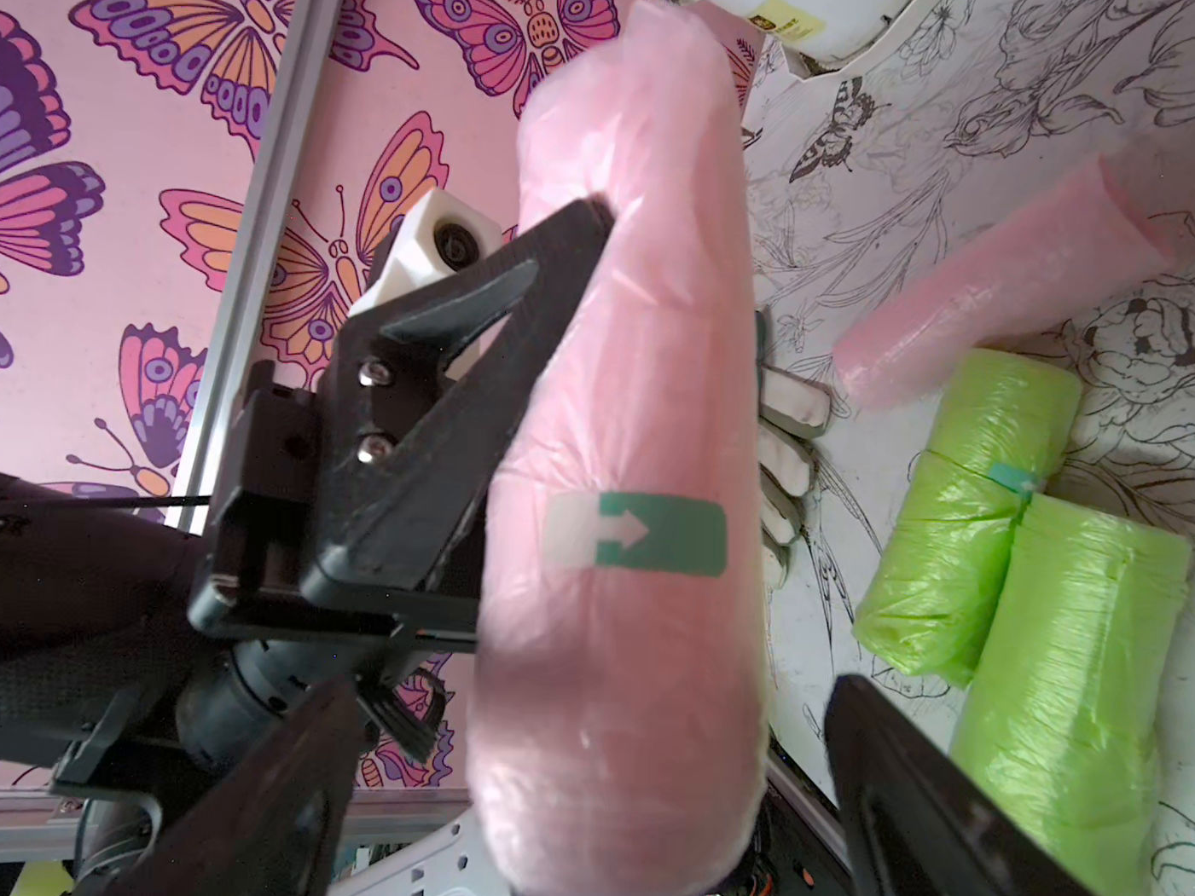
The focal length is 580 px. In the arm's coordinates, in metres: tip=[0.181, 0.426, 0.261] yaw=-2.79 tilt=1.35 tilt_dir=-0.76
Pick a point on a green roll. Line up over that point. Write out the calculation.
Green roll: pixel (1056, 726)
Going straight down, the gripper lands at: (593, 713)
Error right in the image ≈ -0.040 m, ignoring height (the point only appears right of the landing spot because of the viewpoint)
Error up in the image ≈ 0.011 m, ignoring height (the point only appears below the landing spot because of the viewpoint)
Image right, in the arm's axes = (cos(yaw), sin(yaw)) = (cos(-2.79), sin(-2.79)) = (-0.939, -0.344)
Image up, in the arm's axes = (-sin(yaw), cos(yaw)) = (0.344, -0.939)
Move = error right × image right + error up × image up = -0.040 × (-0.939, -0.344) + 0.011 × (0.344, -0.939) = (0.041, 0.003) m
Target = tip + move = (0.181, 0.426) + (0.041, 0.003) = (0.222, 0.429) m
Distance to move = √(0.041² + 0.003²) = 0.041 m
Lined up already (within 0.02 m)? 0.041 ≥ 0.02, so no
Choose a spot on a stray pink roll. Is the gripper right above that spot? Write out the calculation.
Stray pink roll: pixel (1073, 247)
Going straight down, the gripper lands at: (593, 713)
Error right in the image ≈ 0.034 m
Error up in the image ≈ 0.169 m
Image right, in the arm's axes = (cos(yaw), sin(yaw)) = (cos(-2.79), sin(-2.79)) = (-0.939, -0.344)
Image up, in the arm's axes = (-sin(yaw), cos(yaw)) = (0.344, -0.939)
Move = error right × image right + error up × image up = 0.034 × (-0.939, -0.344) + 0.169 × (0.344, -0.939) = (0.026, -0.170) m
Target = tip + move = (0.181, 0.426) + (0.026, -0.170) = (0.207, 0.256) m
Distance to move = √(0.026² + (-0.170)²) = 0.172 m
Lined up (within 0.02 m)? 0.172 ≥ 0.02, so no
